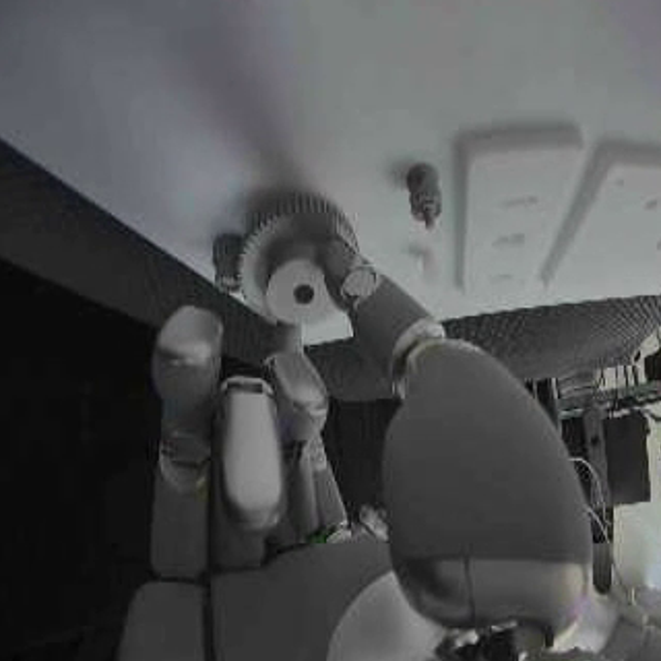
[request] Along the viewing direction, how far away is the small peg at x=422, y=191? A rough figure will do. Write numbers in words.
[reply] One hundred seven millimetres
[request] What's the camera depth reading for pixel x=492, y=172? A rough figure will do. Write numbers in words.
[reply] Ninety-seven millimetres
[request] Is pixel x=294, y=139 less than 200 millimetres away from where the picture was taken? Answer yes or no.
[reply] Yes
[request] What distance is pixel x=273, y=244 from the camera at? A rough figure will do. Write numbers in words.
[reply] One hundred thirty-one millimetres
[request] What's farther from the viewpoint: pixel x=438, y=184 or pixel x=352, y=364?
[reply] Pixel x=352, y=364
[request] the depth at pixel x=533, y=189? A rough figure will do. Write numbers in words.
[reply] Ninety-nine millimetres
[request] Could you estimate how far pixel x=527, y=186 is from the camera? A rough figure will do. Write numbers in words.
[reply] Ninety-nine millimetres
